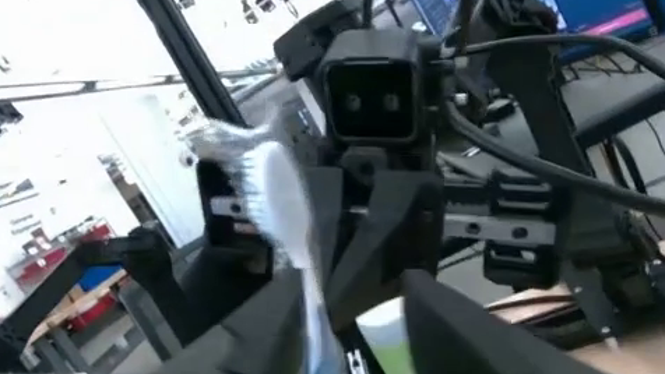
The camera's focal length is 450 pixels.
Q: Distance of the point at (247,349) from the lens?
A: 6.5 centimetres.
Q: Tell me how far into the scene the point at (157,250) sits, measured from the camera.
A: 68.2 centimetres.
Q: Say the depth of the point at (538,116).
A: 55.1 centimetres.
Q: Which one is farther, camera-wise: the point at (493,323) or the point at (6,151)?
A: The point at (6,151).
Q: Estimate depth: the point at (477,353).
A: 6.6 centimetres.
